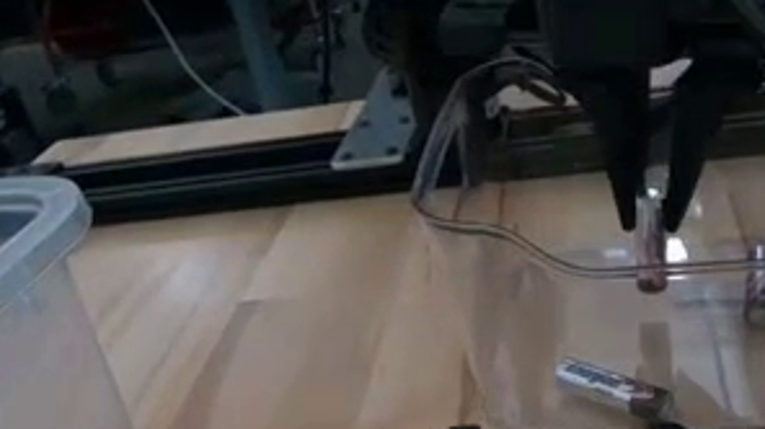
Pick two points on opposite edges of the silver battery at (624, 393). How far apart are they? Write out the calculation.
True size ≈ 5.0 cm
Edges: (555, 371), (673, 410)
Size in the image = √((673 - 555)² + (410 - 371)²) = 124 px
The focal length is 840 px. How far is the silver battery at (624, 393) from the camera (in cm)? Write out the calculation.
Depth = focal length · true size / size in the image = 840 · 5.0 / 124 = 33.9 cm
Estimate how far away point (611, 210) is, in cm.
49.2
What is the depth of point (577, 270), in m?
0.284
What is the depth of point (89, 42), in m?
3.251
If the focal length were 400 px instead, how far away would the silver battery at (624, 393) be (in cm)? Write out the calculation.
Depth = focal length · true size / size in the image = 400 · 5.0 / 124 = 16.1 cm
